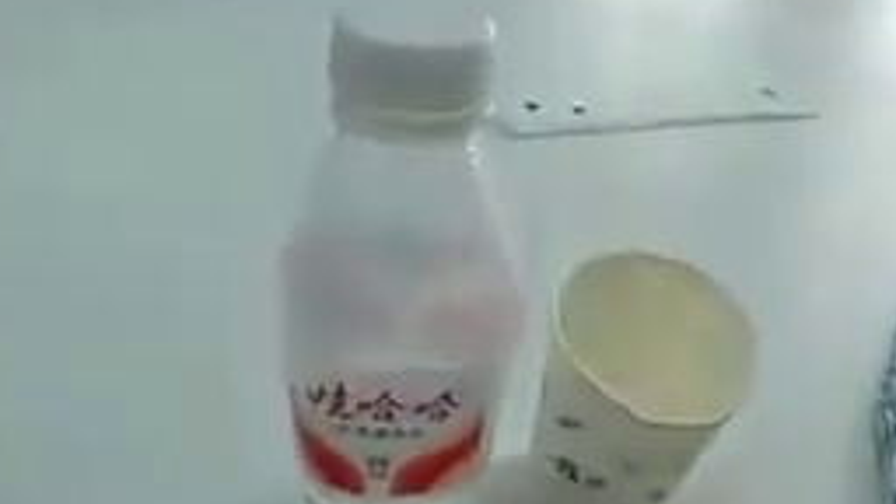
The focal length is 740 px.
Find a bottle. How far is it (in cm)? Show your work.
Position in the image: (400, 292)
Edge pixels: (285, 304), (519, 304)
Size in the image = 519 - 285 = 234 px
Physical size: about 4.9 cm
Distance from the camera = focal length * physical size / size in the image = 740 * 4.9 / 234 = 15.5 cm
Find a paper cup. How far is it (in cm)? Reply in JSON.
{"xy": [652, 355], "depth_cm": 24.3}
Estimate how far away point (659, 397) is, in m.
0.24
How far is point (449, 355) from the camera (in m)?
0.15
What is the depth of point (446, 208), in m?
0.14
